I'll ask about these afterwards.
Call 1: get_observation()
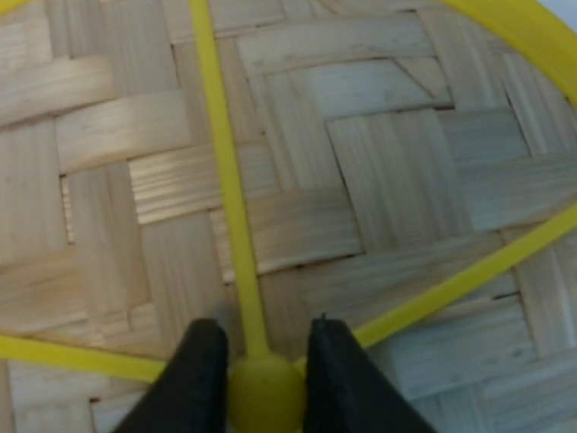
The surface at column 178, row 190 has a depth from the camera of 13.8 centimeters.
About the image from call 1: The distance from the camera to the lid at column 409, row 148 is 14.8 centimeters.
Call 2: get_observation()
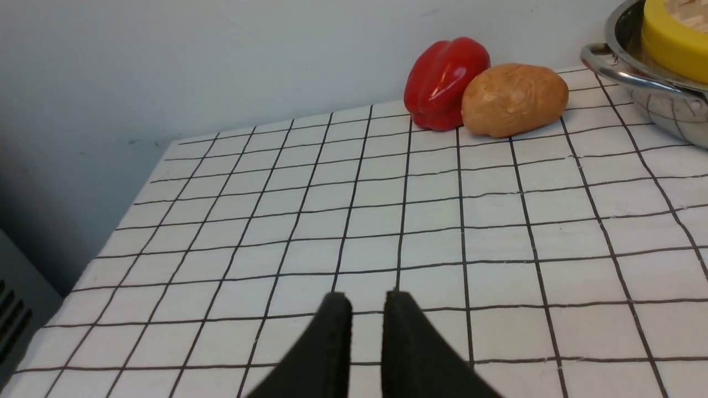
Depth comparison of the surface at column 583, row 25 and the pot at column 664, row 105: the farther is the surface at column 583, row 25.
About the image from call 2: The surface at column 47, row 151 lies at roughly 62.7 centimeters from the camera.
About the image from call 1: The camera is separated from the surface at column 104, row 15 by 15.1 centimeters.
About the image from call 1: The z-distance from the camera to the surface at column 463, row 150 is 14.9 centimeters.
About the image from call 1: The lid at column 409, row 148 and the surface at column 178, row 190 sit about 5.0 centimeters from each other.
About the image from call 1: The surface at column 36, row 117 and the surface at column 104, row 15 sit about 2.8 centimeters from each other.
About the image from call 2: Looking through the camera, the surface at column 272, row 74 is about 56.1 centimeters away.
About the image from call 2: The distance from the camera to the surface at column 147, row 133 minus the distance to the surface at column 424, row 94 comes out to 12.6 centimeters.
